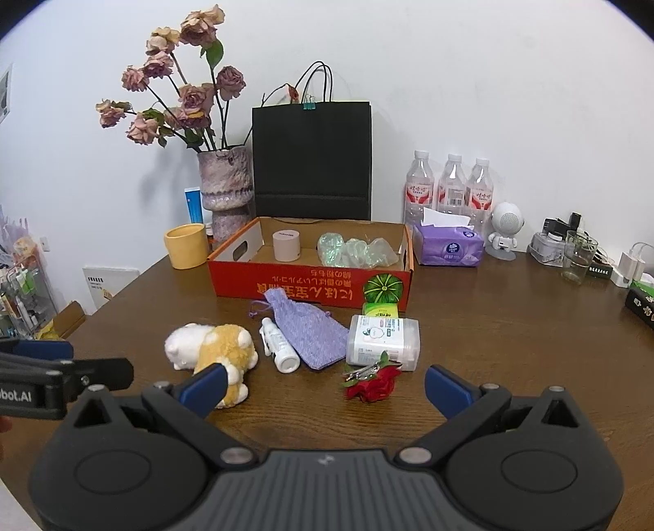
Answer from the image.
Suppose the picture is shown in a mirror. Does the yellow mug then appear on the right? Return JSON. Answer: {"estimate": "yes"}
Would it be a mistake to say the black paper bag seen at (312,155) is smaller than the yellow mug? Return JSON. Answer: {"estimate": "yes"}
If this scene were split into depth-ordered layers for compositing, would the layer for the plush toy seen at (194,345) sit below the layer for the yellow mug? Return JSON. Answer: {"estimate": "no"}
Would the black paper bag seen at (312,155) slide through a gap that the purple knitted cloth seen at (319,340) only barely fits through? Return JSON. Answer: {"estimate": "no"}
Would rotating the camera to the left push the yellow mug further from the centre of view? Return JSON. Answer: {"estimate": "no"}
